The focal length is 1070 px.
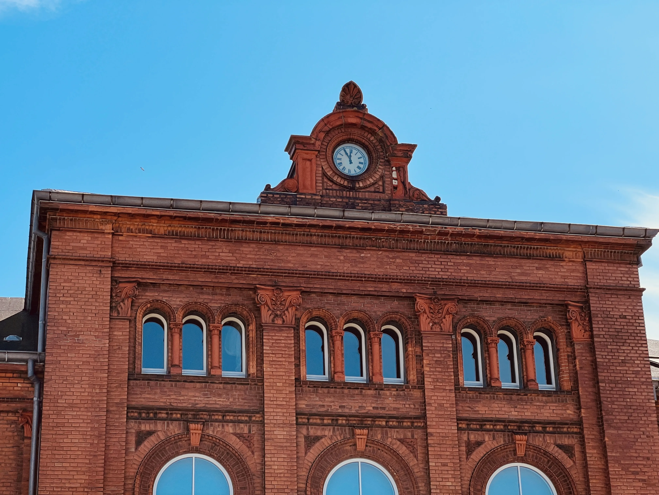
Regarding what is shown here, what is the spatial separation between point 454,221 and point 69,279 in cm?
860

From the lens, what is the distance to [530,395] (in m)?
23.9

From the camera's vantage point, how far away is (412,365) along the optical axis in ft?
77.4

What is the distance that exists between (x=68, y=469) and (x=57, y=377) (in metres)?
1.86

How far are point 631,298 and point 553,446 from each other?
13.5ft

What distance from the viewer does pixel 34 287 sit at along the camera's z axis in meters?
25.5

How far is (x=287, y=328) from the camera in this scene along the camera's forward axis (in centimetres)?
2312

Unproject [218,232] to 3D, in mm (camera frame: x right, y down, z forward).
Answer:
(-2441, -331, 23484)

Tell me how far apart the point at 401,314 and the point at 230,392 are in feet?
14.0

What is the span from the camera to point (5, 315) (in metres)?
27.5

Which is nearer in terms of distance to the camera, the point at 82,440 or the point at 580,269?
the point at 82,440

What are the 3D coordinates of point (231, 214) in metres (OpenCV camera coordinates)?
(-2.15, -0.73, 23.44)

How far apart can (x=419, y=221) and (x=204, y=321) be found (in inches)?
210

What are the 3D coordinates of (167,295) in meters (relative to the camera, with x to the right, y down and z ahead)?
(-3.47, 1.03, 22.92)

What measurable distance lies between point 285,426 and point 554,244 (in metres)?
7.71

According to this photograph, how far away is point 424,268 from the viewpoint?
24312 mm

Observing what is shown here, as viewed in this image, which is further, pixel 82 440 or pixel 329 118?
pixel 329 118

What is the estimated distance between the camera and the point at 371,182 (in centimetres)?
2542

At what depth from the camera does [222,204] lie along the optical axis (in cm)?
2336

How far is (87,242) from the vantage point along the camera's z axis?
2267 centimetres
